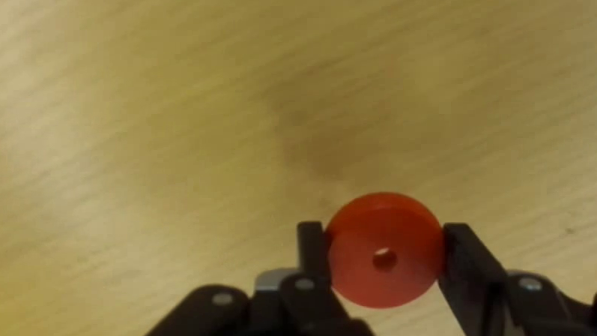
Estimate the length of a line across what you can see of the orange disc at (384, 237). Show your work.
Physical size ≈ 3.6 cm
Opposite edges: (381, 193), (390, 306)
Size in the image = √((390 - 381)² + (306 - 193)²) = 113 px
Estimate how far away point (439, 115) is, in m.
0.19
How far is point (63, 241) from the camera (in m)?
0.20
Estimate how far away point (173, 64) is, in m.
0.17
